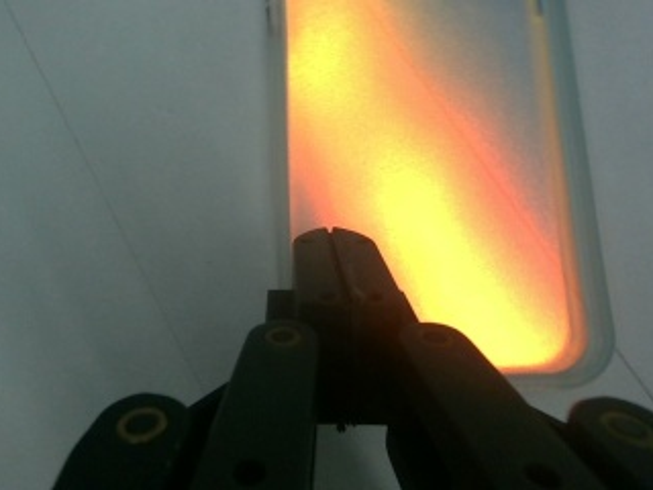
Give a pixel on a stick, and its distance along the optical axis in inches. I don't see the stick anywhere in the frame.
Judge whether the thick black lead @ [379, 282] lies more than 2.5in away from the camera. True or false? I can't see the thick black lead here.
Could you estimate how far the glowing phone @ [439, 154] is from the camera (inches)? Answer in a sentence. As far as I can tell, the glowing phone @ [439, 154] is 4.7in from the camera.
